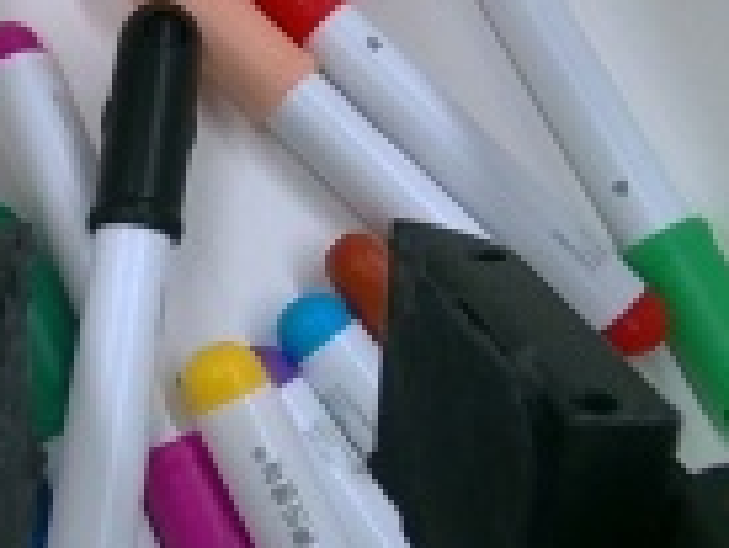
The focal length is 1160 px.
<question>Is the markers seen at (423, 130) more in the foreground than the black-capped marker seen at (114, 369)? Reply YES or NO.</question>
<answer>NO.</answer>
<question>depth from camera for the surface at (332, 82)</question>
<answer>23.3cm.</answer>
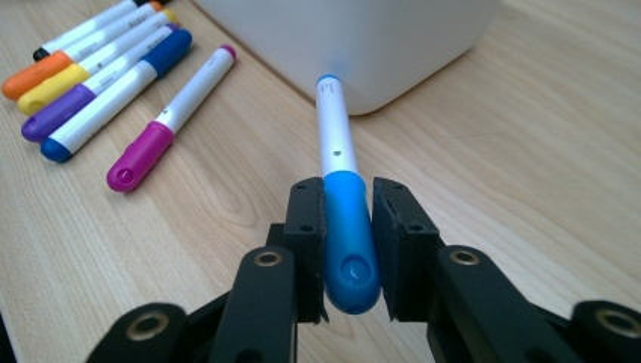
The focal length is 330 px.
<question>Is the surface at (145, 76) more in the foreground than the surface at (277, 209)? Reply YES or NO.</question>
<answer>NO.</answer>
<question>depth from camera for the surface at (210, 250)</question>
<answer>17.5cm.</answer>
